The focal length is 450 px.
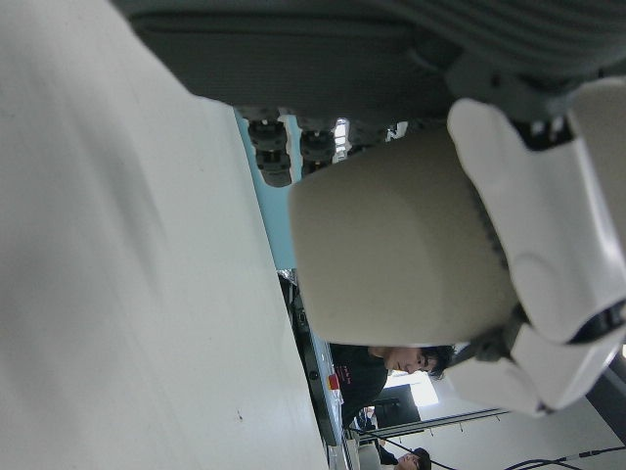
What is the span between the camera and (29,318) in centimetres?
15.7

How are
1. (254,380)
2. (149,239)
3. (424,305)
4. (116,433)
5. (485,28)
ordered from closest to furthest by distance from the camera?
(485,28), (424,305), (116,433), (149,239), (254,380)

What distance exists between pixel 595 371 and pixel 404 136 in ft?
0.220

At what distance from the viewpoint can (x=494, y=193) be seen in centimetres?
8.1

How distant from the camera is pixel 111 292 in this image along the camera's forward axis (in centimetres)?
21.1

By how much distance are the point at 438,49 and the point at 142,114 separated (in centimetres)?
25.4

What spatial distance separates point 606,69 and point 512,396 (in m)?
0.075

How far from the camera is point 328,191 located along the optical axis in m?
0.117

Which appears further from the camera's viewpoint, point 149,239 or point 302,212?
point 149,239

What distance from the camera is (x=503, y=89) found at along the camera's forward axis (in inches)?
2.79

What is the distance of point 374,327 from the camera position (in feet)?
0.380

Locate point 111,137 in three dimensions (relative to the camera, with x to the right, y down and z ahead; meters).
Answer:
(-0.108, -0.051, 0.242)

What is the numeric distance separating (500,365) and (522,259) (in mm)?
30

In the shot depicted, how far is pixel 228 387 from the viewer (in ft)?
1.138

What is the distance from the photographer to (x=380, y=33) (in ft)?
0.241

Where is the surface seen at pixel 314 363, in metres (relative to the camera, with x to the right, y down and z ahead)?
(0.000, 0.244, 0.845)

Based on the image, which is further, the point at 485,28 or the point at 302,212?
the point at 302,212

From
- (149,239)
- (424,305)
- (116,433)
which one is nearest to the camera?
(424,305)

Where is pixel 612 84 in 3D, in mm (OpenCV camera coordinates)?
(64, -32, 96)

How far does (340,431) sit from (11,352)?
858mm

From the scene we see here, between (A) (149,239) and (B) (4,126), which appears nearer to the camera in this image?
(B) (4,126)

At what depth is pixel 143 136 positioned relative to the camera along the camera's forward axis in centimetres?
28.3

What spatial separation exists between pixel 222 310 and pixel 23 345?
222mm
